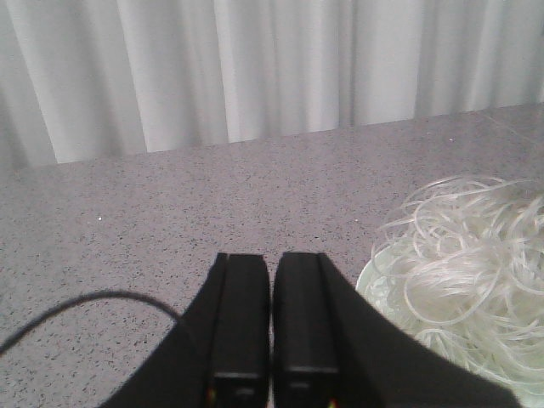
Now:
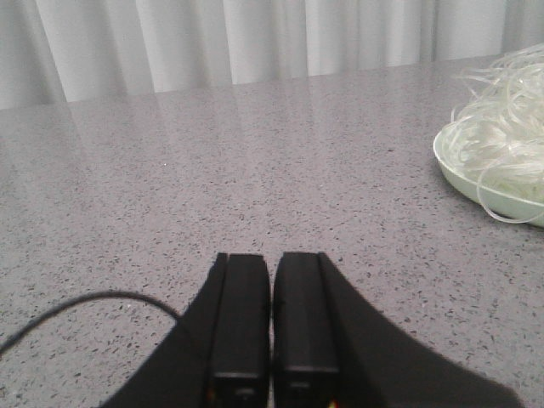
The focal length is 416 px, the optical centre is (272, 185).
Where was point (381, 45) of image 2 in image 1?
[301, 110]
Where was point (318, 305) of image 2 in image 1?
on the gripper
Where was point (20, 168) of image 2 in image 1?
out of view
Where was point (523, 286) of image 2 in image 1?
out of view
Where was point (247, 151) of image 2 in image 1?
[162, 281]
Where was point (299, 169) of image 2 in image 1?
hidden
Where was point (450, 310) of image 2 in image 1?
out of view
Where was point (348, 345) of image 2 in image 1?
on the gripper
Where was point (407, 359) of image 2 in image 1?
on the gripper
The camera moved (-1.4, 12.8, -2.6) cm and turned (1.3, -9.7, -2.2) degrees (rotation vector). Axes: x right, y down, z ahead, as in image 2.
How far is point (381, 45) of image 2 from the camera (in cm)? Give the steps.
In image 1: (301, 110)
Lens distortion: small
Without the rotation = (301, 110) rotated by (-1.3, 9.7, 2.2) degrees = (376, 120)
Shift in y = 120 − 45 = 75 px
Pixels from centre = 120 − 185 = -65 px
Depth = (focal length × move down − pixels from centre × move ahead) / shift = (416 × 12.8 − (-65) × (-2.6)) / 75 = (5324.8 − 169) / 75 = 5155.8 / 75 = 68.7 cm
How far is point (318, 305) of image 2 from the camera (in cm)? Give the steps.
In image 1: it moves with the camera, so can't triangulate
Depth ≈ 9.3 cm
